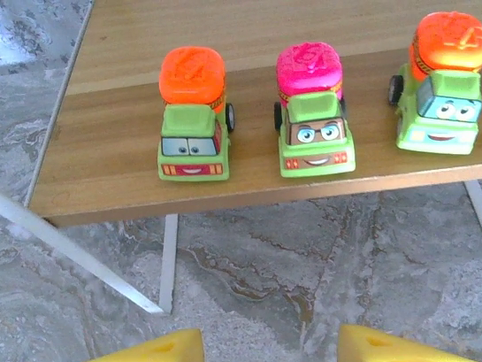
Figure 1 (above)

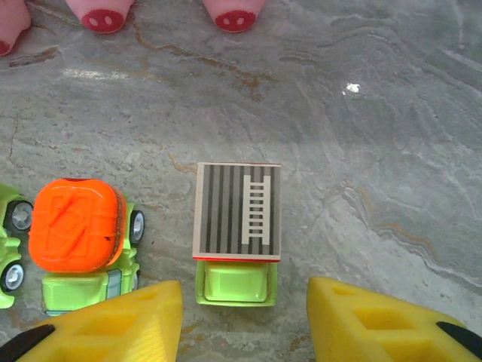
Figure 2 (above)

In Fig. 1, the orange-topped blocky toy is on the right.
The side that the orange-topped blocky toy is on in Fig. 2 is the left.
